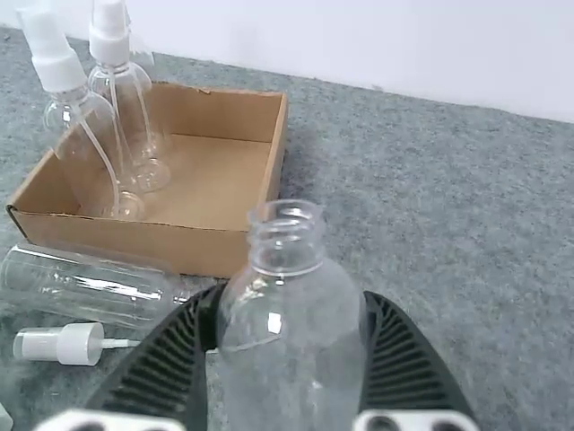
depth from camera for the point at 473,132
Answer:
0.382 meters
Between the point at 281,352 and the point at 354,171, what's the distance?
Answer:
0.249 meters
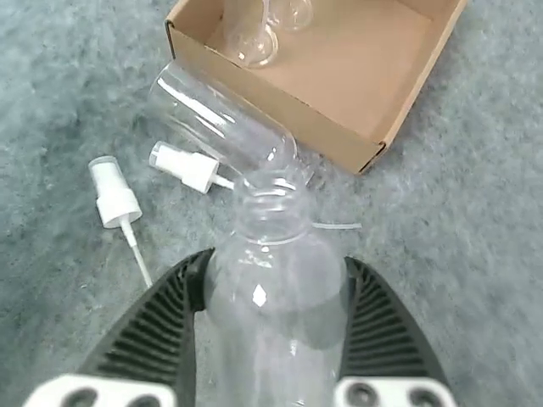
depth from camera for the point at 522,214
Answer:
0.287 meters
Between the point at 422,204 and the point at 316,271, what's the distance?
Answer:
0.187 meters
